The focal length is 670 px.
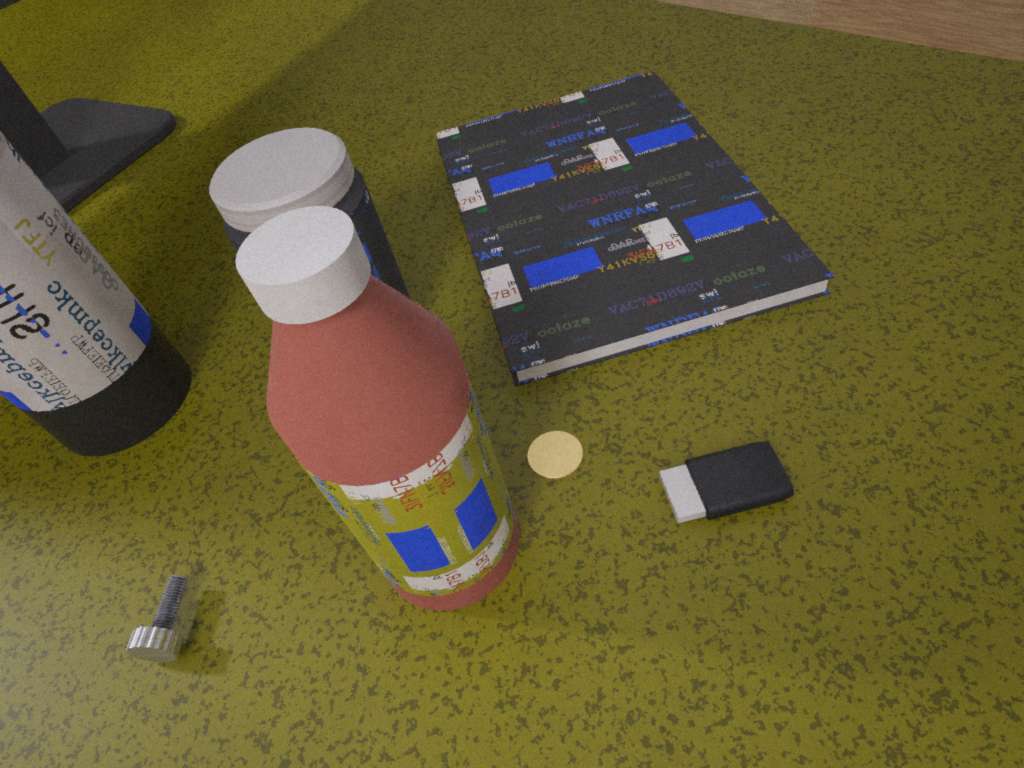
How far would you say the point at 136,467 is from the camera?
34.6 cm

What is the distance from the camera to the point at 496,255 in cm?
38.6

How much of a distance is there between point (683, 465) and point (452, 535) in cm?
10.9

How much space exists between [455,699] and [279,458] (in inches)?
5.92

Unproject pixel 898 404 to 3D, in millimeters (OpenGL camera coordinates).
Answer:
(168, -9, -294)

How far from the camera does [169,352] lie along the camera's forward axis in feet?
1.20

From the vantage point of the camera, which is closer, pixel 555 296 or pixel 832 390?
pixel 832 390

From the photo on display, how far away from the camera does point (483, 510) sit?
0.24 metres

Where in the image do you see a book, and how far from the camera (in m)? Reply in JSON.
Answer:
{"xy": [616, 228], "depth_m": 0.383}

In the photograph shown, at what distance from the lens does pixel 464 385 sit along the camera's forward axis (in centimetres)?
20.4

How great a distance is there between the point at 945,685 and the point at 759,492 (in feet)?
0.28

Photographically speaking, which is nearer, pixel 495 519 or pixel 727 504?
pixel 495 519

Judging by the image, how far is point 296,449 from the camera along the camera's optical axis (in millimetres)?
190

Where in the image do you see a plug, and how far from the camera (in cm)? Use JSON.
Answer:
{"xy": [726, 482], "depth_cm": 27.4}

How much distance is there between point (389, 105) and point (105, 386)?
0.33 metres

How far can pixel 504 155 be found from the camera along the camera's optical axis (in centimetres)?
45.2

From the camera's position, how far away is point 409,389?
0.18 m

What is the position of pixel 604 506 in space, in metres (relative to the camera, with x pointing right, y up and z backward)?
(0.039, -0.052, -0.286)

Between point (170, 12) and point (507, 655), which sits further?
point (170, 12)
